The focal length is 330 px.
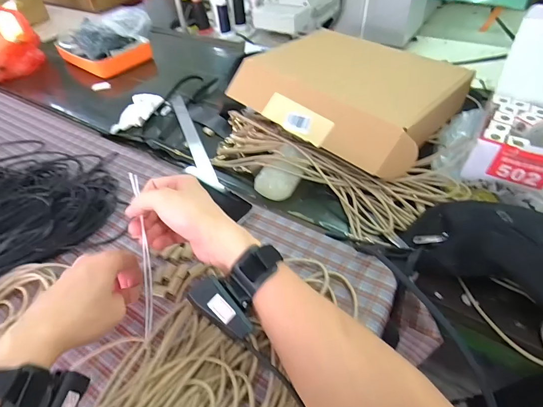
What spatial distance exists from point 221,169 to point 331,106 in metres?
0.232

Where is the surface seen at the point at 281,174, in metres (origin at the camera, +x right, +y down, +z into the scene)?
(0.017, -0.048, 0.557)

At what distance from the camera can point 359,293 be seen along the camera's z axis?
1.313 ft

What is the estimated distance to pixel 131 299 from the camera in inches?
16.07

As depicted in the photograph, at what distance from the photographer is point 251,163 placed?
595 mm

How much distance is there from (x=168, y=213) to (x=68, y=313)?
0.126 meters

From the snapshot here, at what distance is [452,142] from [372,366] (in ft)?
1.433

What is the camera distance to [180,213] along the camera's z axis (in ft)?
1.114

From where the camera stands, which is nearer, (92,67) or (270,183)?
(270,183)

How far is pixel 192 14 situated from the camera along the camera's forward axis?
4.022 feet

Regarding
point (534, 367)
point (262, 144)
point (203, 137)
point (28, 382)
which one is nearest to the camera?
point (28, 382)

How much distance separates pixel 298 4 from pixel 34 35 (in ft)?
2.661

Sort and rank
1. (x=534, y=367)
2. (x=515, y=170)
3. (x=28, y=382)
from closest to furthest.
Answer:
(x=28, y=382)
(x=534, y=367)
(x=515, y=170)

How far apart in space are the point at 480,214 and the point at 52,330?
486mm

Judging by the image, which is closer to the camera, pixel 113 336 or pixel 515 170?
pixel 113 336

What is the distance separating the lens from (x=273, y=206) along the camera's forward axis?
563 mm

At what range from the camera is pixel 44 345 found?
11.03 inches

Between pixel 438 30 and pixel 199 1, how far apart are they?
0.831 metres

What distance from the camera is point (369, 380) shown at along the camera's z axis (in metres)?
0.273

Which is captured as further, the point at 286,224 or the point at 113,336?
the point at 286,224

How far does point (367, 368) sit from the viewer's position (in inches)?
10.88

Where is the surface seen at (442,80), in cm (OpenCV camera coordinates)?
(29.9, -21.6, 58.2)

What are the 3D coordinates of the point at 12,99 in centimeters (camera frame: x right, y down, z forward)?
(-67.0, -27.0, 85.2)
